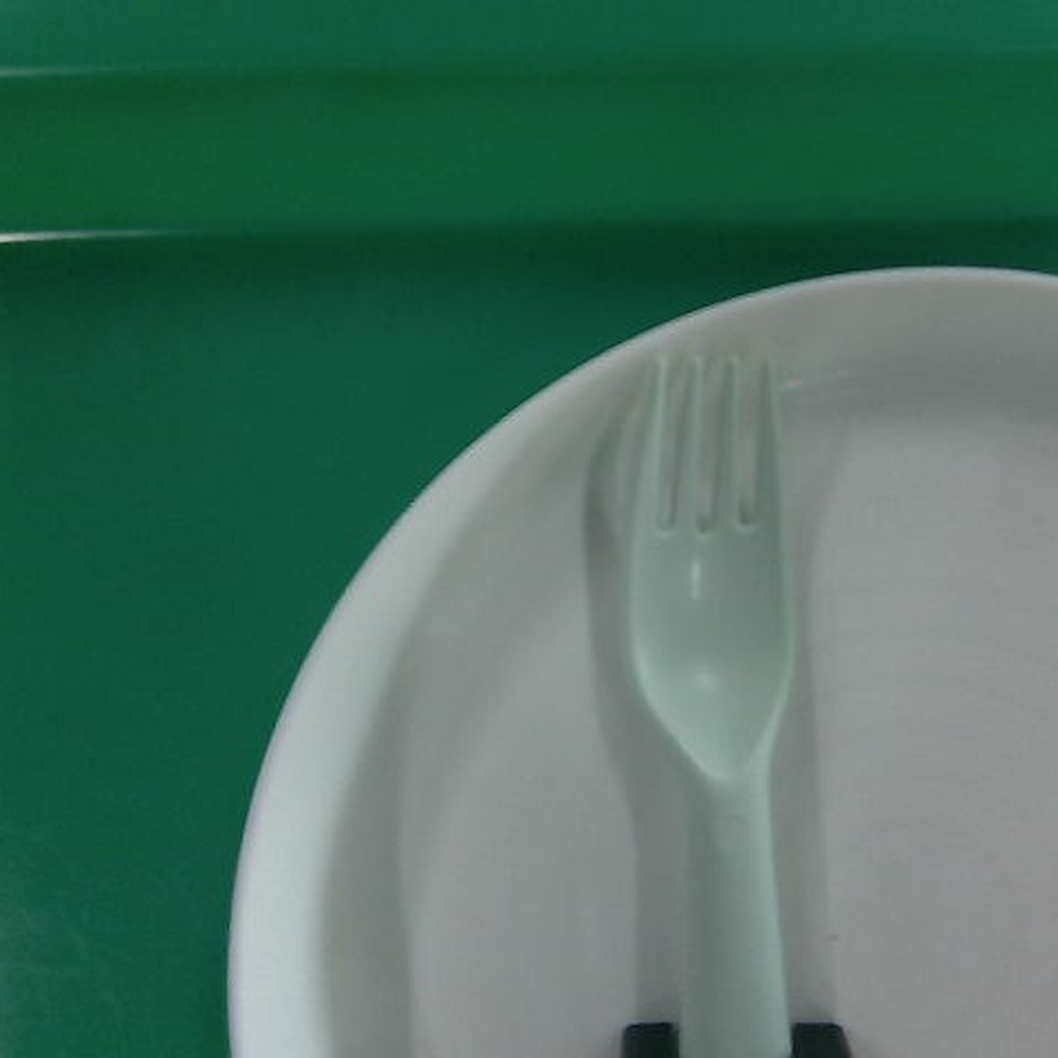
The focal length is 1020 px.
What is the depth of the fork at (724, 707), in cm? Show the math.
True size ≈ 1.9 cm
Endpoints: (646, 707), (783, 707)
Size in pixels = 783 - 646 = 137 px
Depth = focal length · true size / size in pixels = 1020 · 1.9 / 137 = 14.1 cm
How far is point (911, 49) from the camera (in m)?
0.131
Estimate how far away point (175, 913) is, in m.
0.148
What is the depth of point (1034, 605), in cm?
14.4
